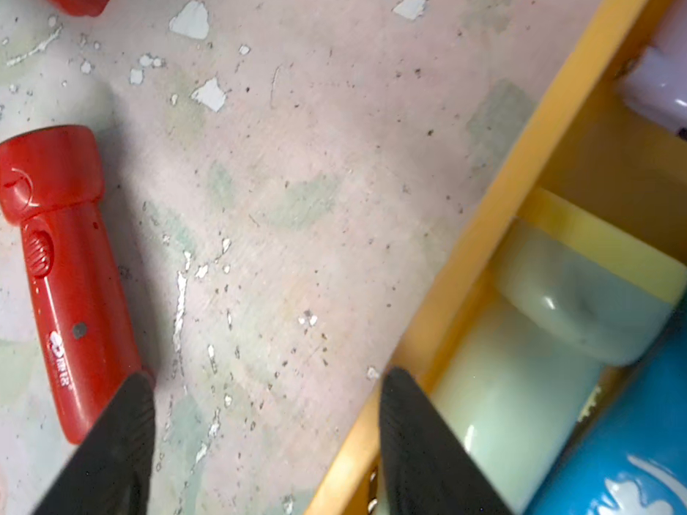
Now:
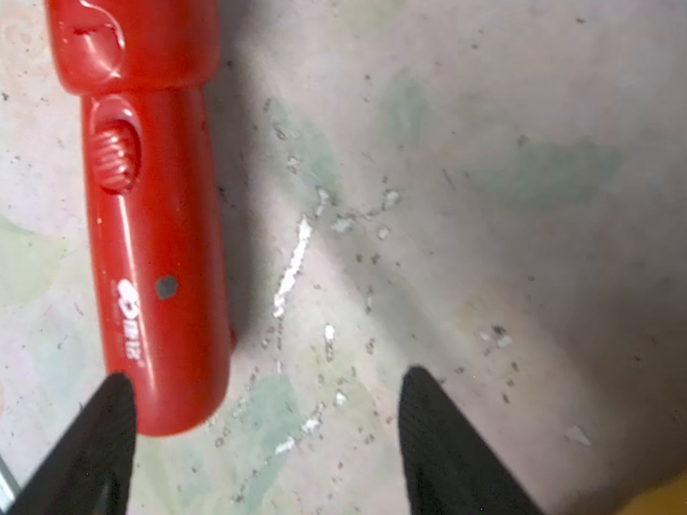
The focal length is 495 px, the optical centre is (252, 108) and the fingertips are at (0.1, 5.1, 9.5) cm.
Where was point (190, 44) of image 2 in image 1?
[76, 177]
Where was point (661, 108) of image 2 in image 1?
[351, 143]
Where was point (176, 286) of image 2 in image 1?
[85, 328]
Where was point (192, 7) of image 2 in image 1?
[74, 156]
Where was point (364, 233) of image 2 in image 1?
[216, 272]
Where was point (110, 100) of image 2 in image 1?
[33, 221]
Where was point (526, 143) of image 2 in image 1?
[289, 185]
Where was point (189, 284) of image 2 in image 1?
[95, 326]
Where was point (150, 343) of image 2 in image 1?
[72, 370]
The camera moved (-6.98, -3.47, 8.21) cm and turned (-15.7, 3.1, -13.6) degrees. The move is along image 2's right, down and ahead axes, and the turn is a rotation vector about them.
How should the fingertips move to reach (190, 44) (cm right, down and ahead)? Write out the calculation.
Same point in image 1: (76, 177)
Lens distortion: small
Corrected for the turn = (76, 177) rotated by (15.7, -3.1, 13.6) degrees = (48, -7)
Disparity in x = 48 − 190 = -142 px
Pixels from centre = 48 − 252 = -204 px
Depth = (focal length × move right − pixels from centre × move ahead) / disparity = (495 × (-6.98) − (-204) × 8.21) / (-142) = (-3455.1 − (-1674.84)) / (-142) = -1780.26 / (-142) = 12.5 cm
Right of the camera = (x − centre x) × depth / focal length = (190 − 252) × 12.5 / 495 = -1.6 cm
Down from the camera = (y − centre y) × depth / focal length = (44 − 108) × 12.5 / 495 = -1.6 cm
Offset = (right, down, depth) − fingertips = (-1.6, -1.6, 12.5) − (0.1, 5.1, 9.5) = (-1.7, -6.7, 3.0) cm
If I closed now, would that point be between the fingertips? no
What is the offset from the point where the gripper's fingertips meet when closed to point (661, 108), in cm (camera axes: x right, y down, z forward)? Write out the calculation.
Same point in image 1: (351, 143)
Lens distortion: small
Corrected for the turn = (351, 143) rotated by (15.7, -3.1, 13.6) degrees = (330, 27)
Disparity in x = 330 − 661 = -331 px
Pixels from centre = 330 − 252 = 78 px
Depth = (focal length × move right − pixels from centre × move ahead) / disparity = (495 × (-6.98) − 78 × 8.21) / (-331) = (-3455.1 − 640.38) / (-331) = -4095.48 / (-331) = 12.4 cm
Right of the camera = (x − centre x) × depth / focal length = (661 − 252) × 12.4 / 495 = 10.2 cm
Down from the camera = (y − centre y) × depth / focal length = (108 − 108) × 12.4 / 495 = 0.0 cm
Offset = (right, down, depth) − fingertips = (10.2, 0.0, 12.4) − (0.1, 5.1, 9.5) = (10.1, -5.1, 2.9) cm
If I closed now, would that point be between the fingertips? no
